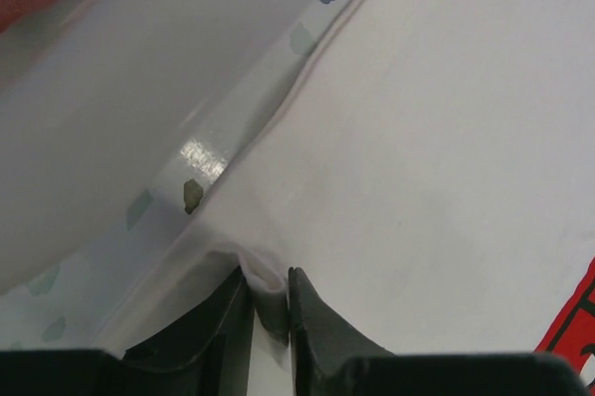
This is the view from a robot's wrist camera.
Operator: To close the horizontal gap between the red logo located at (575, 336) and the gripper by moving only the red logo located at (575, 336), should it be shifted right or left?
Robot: left
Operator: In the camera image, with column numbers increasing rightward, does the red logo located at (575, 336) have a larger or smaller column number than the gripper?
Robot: larger
